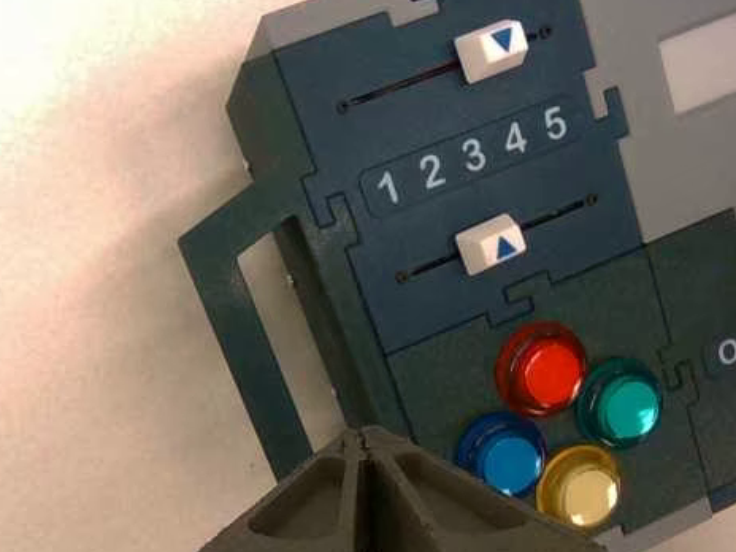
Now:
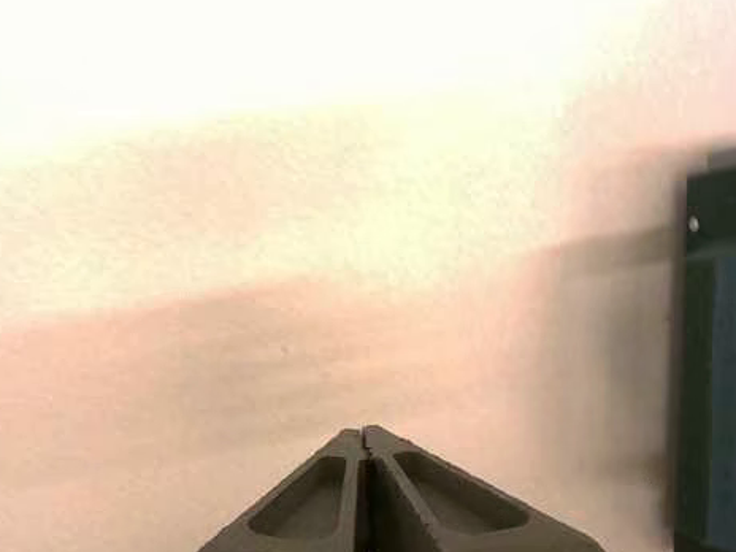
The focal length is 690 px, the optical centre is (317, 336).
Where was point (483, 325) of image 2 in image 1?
[68, 363]
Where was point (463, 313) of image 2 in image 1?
[39, 358]
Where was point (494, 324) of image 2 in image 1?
[81, 356]
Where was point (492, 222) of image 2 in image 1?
[25, 244]
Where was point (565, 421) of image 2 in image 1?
[214, 427]
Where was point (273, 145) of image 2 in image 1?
out of view
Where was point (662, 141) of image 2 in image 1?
[193, 70]
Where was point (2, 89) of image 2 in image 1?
out of view
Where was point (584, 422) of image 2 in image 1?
[237, 420]
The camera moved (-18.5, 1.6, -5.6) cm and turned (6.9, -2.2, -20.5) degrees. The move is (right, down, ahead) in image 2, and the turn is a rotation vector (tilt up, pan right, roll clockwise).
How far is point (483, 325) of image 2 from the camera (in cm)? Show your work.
Match in image 1: (68, 363)
Lens distortion: small
Without the rotation = (68, 363) rotated by (-6.9, 2.2, 20.5) degrees = (88, 360)
Shift in x = 88 - 483 = -395 px
Pixels from centre = 88 - 317 = -229 px
Depth = (focal length * move right - pixels from centre * move ahead) / shift = (690 * (-18.5) - (-229) * (-5.6)) / (-395) = (-12765 - 1282.4) / (-395) = -14047.4 / (-395) = 35.6 cm
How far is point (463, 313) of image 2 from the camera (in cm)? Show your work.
Match in image 1: (39, 358)
Lens distortion: small
Without the rotation = (39, 358) rotated by (-6.9, 2.2, 20.5) degrees = (63, 346)
Shift in x = 63 - 463 = -400 px
Pixels from centre = 63 - 317 = -254 px
Depth = (focal length * move right - pixels from centre * move ahead) / shift = (690 * (-18.5) - (-254) * (-5.6)) / (-400) = (-12765 - 1422.4) / (-400) = -14187.4 / (-400) = 35.5 cm
